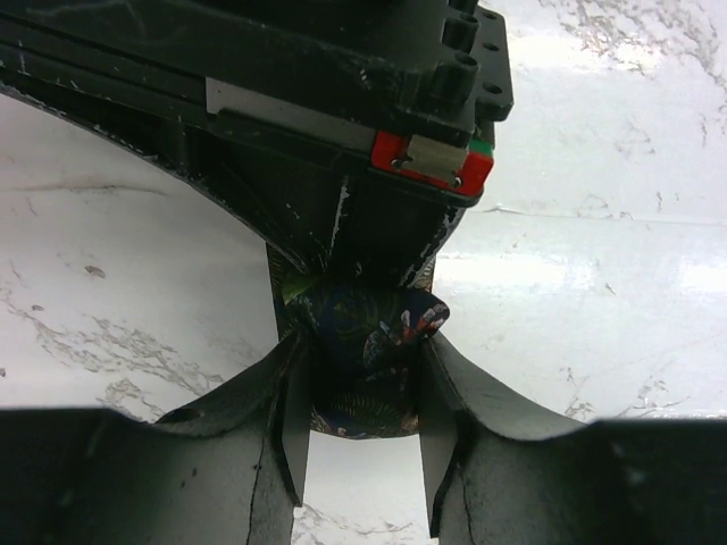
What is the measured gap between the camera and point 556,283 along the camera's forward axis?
167 millimetres

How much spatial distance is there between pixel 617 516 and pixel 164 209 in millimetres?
157

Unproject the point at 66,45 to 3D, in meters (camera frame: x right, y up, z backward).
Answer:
(-0.051, 0.038, -0.074)

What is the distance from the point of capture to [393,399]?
0.12m

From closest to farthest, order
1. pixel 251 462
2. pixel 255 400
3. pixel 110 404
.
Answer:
pixel 251 462, pixel 255 400, pixel 110 404

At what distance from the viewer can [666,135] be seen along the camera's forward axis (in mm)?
152

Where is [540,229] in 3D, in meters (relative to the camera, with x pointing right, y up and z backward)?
(0.061, 0.016, -0.161)

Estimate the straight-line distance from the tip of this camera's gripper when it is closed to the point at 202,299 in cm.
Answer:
6.3

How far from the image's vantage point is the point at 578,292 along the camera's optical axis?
16.8 centimetres

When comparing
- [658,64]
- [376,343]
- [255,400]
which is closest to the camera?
[255,400]

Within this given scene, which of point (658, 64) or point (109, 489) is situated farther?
point (658, 64)

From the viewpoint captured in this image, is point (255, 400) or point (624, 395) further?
point (624, 395)

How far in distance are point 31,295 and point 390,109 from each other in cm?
16.4

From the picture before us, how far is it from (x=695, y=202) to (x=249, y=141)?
15.9 centimetres

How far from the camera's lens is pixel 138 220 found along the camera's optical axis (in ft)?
0.51

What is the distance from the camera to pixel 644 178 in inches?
6.14

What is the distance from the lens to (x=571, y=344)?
0.574 feet

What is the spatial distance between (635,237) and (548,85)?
2.53 inches

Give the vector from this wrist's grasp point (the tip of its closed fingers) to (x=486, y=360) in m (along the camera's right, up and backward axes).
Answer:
(0.048, -0.015, -0.027)

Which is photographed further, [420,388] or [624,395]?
[624,395]

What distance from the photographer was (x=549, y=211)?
0.16 m

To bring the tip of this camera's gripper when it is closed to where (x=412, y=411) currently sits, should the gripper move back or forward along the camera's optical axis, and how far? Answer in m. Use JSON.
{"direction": "back", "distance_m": 0.022}

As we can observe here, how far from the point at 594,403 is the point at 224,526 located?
16.8 cm

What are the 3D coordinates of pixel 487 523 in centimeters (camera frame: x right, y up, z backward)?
(1.8, -3.8, -6.7)

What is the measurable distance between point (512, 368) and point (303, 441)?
0.319 feet

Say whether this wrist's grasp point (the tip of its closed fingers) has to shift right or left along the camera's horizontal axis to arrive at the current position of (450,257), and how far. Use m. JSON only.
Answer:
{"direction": "right", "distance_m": 0.031}

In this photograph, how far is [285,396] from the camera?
8.8cm
